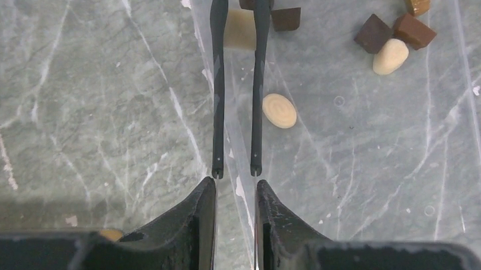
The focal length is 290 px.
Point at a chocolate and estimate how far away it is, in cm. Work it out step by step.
Position in the image: (374, 34)
Endpoints: (362, 47), (384, 22)
Apparent span = √((384 − 362)² + (47 − 22)²) = 33 px
Physical span ≈ 2.9 cm
Depth = focal length × physical span ÷ apparent span = 290 × 2.9 ÷ 33 = 25.5 cm
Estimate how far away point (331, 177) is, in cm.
29.7
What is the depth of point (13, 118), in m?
0.288
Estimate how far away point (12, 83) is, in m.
0.285
